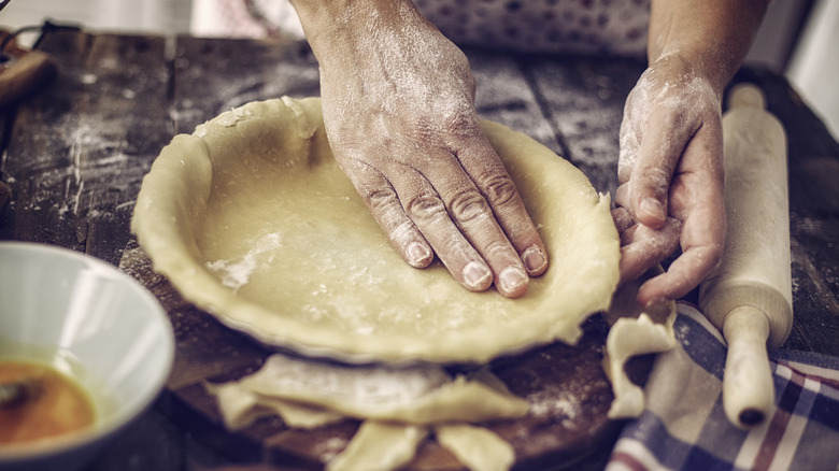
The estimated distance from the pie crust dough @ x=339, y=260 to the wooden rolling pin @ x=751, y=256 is 10.1 inches.
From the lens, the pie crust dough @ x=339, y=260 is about 21.9 inches away.
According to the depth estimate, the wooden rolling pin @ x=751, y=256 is 21.5 inches from the camera.
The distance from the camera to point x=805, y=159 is 30.9 inches.
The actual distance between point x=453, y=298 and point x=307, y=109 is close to 7.4 inches.
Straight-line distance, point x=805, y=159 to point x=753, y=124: 5.4 inches.
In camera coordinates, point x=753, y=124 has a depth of 26.8 inches.
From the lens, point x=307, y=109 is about 24.9 inches away.
